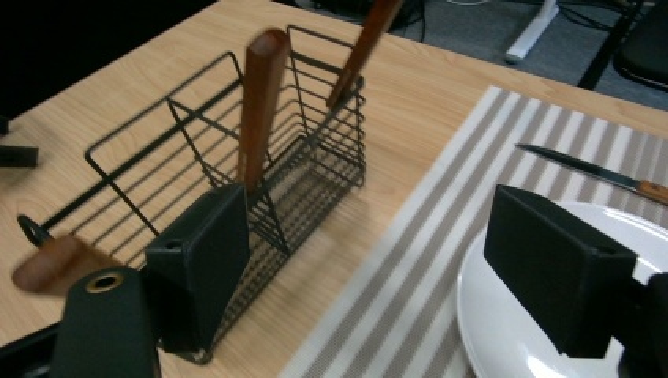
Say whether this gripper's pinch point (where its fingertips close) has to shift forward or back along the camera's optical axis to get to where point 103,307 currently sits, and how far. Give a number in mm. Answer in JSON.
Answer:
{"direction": "back", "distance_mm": 58}

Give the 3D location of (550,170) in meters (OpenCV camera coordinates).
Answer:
(0.213, -0.017, 0.333)

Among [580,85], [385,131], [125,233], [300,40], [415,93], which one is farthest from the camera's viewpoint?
[580,85]

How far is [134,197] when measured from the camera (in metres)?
0.358

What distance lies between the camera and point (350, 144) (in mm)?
379

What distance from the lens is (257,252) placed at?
303 millimetres

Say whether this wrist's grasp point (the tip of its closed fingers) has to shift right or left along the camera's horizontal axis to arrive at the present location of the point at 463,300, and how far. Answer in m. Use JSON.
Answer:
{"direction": "right", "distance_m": 0.086}

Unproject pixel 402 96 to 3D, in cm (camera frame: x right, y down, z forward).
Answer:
(8.5, -11.2, 41.9)

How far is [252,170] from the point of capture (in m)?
0.166

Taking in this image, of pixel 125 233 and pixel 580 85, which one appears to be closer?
pixel 125 233

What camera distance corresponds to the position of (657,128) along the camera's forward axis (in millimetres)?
355

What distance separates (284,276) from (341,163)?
0.442 feet

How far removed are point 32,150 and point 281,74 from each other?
415 mm

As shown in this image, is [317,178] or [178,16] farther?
[178,16]

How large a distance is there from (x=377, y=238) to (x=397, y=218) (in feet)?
0.094

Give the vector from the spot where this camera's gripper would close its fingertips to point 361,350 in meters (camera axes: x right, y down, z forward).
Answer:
(0.012, 0.112, 0.138)

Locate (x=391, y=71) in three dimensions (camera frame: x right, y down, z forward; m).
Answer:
(0.077, -0.155, 0.452)

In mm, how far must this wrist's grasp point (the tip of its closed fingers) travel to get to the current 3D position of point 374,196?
223

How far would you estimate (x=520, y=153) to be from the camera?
350 millimetres

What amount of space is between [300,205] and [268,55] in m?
0.231

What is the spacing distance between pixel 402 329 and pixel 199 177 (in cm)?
25.4

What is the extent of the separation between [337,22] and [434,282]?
43.6 centimetres

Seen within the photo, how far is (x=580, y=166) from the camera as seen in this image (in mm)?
329

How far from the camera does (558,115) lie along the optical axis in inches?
14.89

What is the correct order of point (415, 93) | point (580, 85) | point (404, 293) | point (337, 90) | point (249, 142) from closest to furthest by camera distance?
point (249, 142) → point (337, 90) → point (404, 293) → point (415, 93) → point (580, 85)

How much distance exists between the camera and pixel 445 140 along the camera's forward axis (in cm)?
36.9
